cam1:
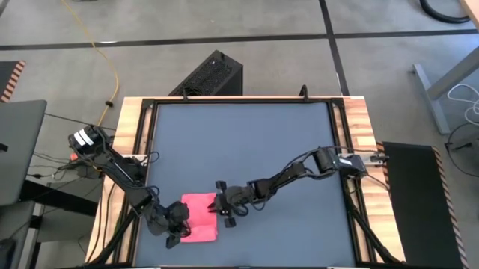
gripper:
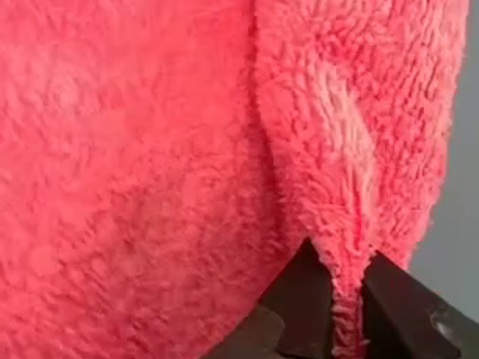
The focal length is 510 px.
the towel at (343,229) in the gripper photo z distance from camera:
95 millimeters
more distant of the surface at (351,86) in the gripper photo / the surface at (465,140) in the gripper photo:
the surface at (465,140) in the gripper photo
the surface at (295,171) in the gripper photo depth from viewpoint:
103 millimeters
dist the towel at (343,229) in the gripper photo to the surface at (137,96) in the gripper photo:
57 millimeters
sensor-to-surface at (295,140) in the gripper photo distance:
104 millimeters
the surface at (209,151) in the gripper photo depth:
118 millimeters
